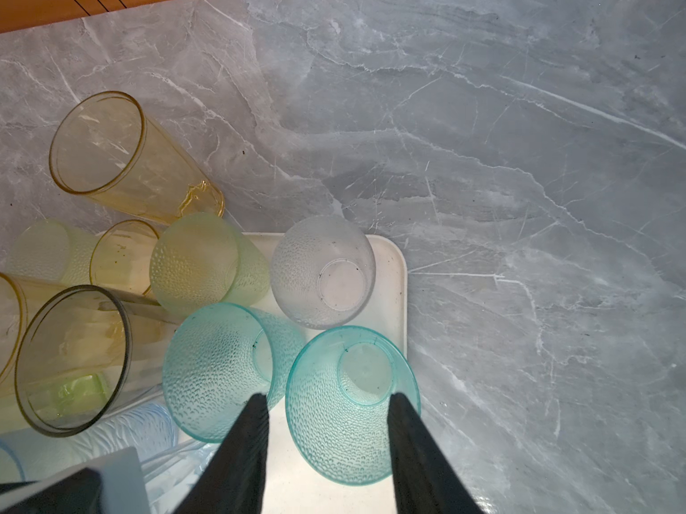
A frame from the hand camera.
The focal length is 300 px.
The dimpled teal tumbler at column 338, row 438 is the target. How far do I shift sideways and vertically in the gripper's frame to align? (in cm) right by 0.5 centimetres / down by 9.3 centimetres
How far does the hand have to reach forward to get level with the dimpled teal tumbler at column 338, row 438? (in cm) 4.8 centimetres
